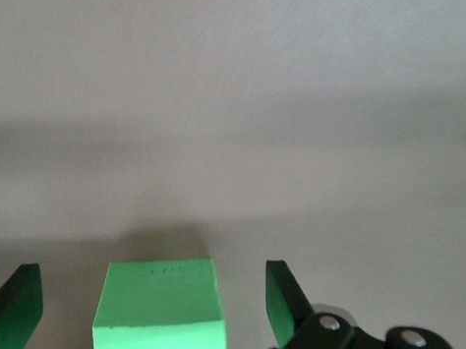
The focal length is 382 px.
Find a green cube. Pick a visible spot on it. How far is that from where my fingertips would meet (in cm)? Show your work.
Where the fingertips would meet: at (154, 269), depth ≈ 16.4 cm
Green cube: at (156, 312), depth ≈ 17.1 cm
Ahead = object depth - fingertip depth = 17.1 - 16.4 = 0.7 cm
Right of the fingertips ≈ 0.1 cm
Down from the fingertips ≈ 2.2 cm
Total distance = √(ahead² + right² + down²) = √(0.7² + 0.1² + 2.2²) = 2.3 cm
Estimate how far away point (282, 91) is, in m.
0.21
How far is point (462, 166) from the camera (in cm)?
22.3
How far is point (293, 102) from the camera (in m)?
0.21
